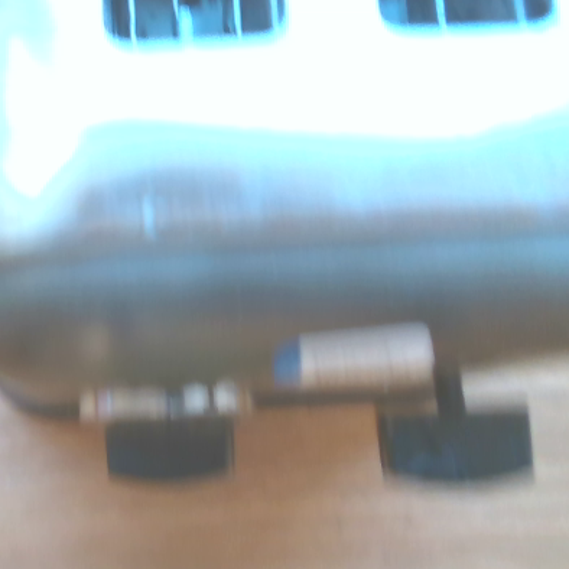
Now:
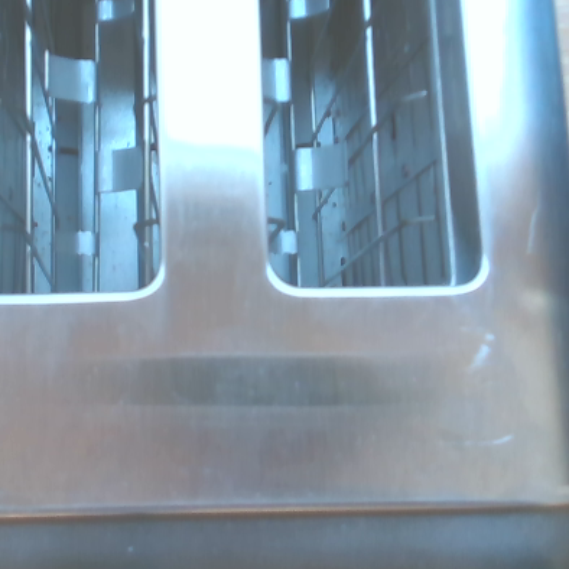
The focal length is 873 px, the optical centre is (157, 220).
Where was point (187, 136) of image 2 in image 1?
out of view
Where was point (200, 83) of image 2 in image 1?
out of view
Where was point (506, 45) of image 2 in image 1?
out of view
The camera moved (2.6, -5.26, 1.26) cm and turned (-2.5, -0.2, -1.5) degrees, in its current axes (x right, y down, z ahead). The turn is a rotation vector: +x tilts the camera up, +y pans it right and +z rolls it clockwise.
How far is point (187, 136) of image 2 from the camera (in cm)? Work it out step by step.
Same point in image 1: out of view, so can't triangulate
Depth by eye ≈ 15.5 cm
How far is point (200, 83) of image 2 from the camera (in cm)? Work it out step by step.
Same point in image 1: out of view, so can't triangulate
Depth by eye ≈ 15.7 cm
